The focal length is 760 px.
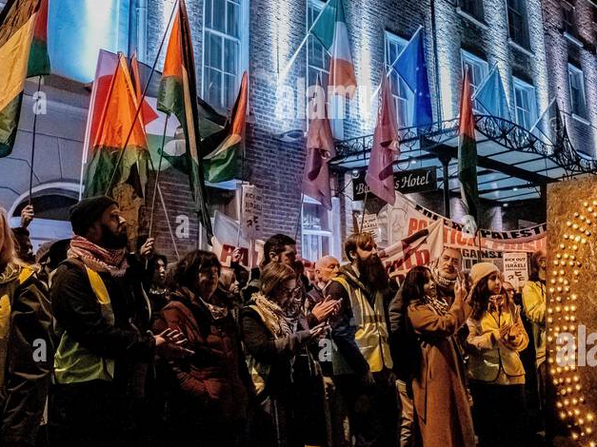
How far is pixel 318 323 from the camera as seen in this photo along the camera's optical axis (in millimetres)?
5390

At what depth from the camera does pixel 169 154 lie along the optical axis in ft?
33.7

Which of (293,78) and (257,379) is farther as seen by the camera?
(293,78)

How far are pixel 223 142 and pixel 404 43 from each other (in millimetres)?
7897

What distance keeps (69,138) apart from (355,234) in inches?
248

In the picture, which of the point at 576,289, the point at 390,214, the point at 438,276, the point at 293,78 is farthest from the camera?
the point at 293,78

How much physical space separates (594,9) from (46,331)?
88.5 feet

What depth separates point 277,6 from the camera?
14179 mm

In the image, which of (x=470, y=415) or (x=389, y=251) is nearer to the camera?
(x=470, y=415)

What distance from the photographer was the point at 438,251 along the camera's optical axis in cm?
1026

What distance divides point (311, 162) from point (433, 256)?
321 centimetres

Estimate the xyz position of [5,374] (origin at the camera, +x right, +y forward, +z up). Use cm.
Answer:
(-141, 383, -72)

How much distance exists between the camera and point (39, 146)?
10728 mm

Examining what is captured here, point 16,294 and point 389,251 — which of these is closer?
point 16,294

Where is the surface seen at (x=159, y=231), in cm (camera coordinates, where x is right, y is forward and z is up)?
(-211, 1177, -11)

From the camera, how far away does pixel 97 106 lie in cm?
985

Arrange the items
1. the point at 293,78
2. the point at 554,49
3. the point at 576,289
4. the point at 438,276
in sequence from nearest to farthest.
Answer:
1. the point at 576,289
2. the point at 438,276
3. the point at 293,78
4. the point at 554,49

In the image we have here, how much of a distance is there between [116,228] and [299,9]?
1106cm

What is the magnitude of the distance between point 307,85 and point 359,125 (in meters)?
1.47

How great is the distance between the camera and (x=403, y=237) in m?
10.5

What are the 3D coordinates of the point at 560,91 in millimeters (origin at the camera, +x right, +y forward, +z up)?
(8153, 23204, 4091)

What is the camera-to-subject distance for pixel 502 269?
997 centimetres

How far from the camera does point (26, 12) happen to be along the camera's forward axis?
7.18 m
